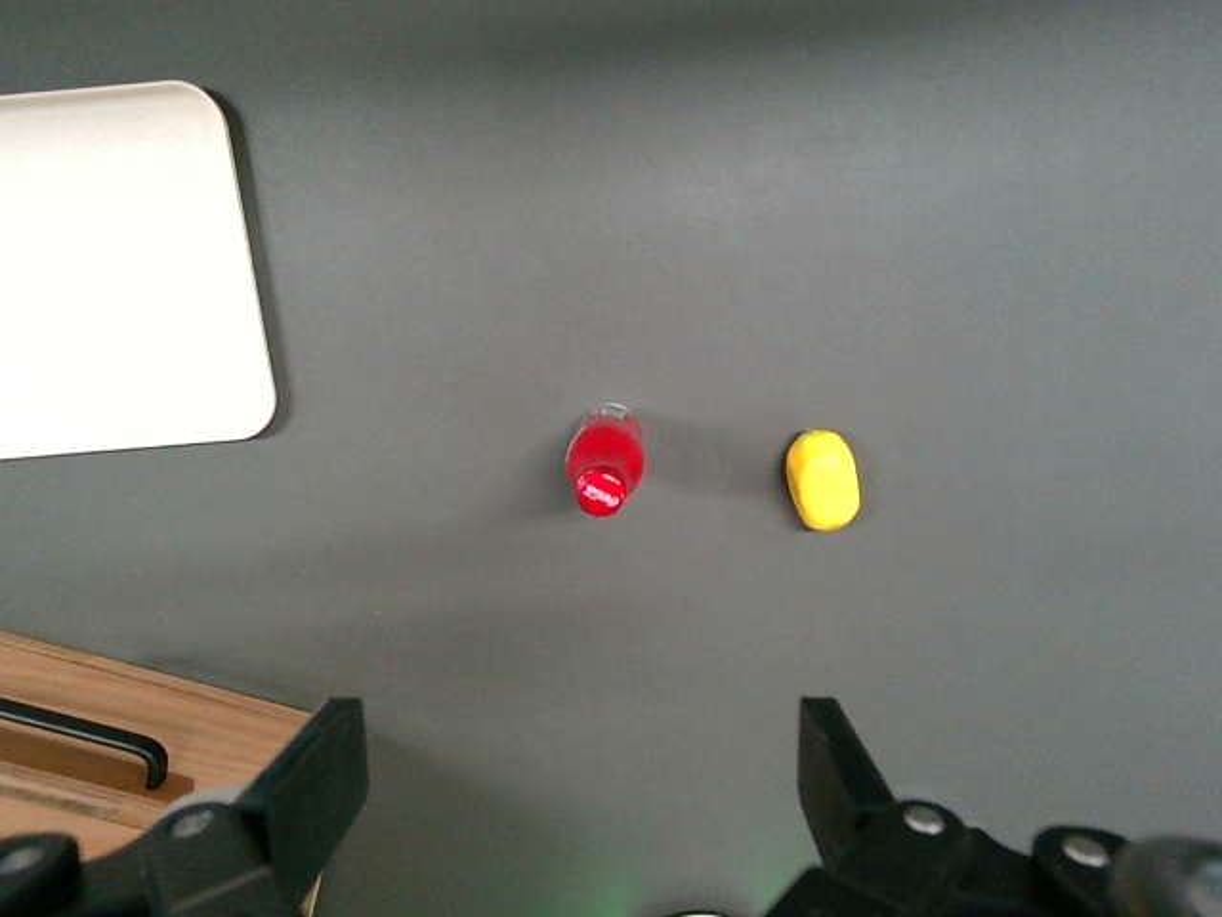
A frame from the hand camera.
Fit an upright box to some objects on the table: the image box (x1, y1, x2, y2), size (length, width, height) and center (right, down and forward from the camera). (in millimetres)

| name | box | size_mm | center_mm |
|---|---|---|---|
| red bottle | [565, 403, 645, 518] | [47, 45, 173] | [-3, -7, 510] |
| yellow object | [785, 430, 861, 531] | [73, 52, 43] | [165, 15, 579] |

